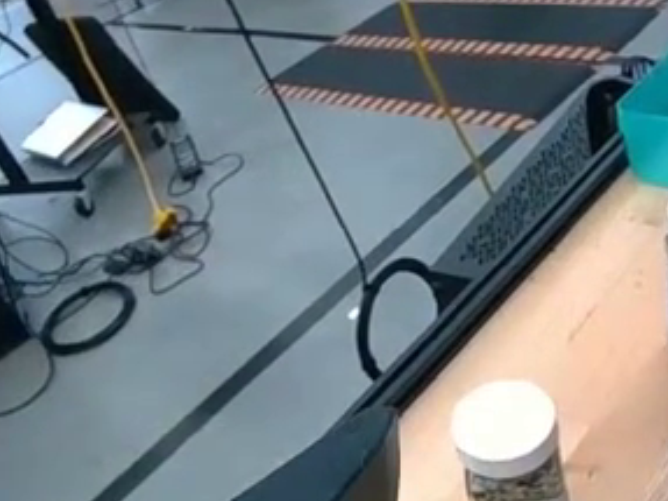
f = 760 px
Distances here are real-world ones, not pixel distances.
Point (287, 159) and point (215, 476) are 142.5 cm apart.
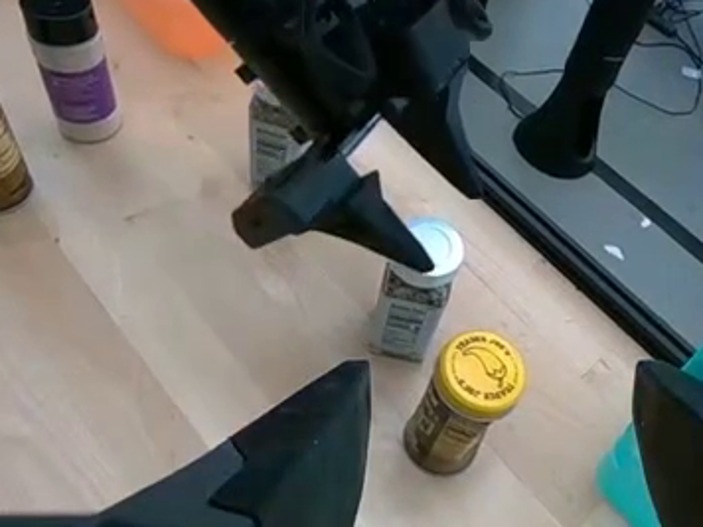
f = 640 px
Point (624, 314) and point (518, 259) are 9.6 cm apart.
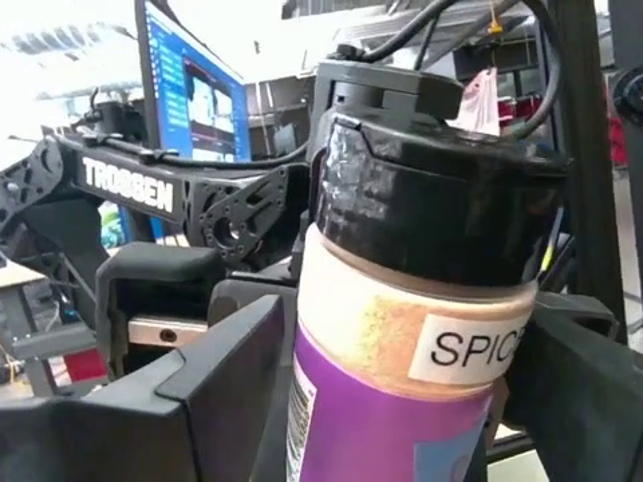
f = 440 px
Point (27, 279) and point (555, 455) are 210.6 cm apart.
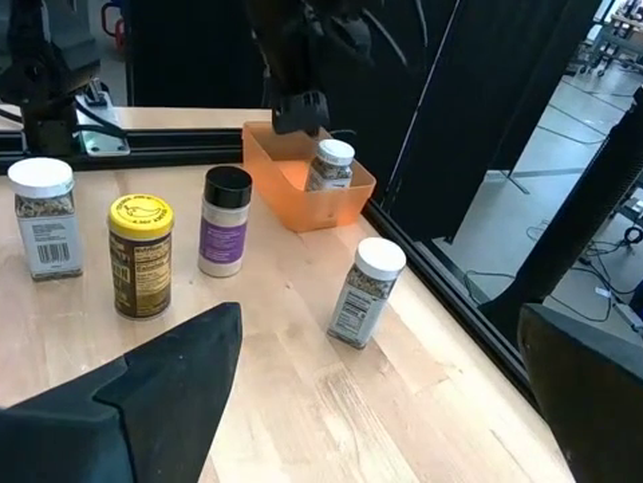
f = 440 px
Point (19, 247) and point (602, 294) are 241.6 cm apart.
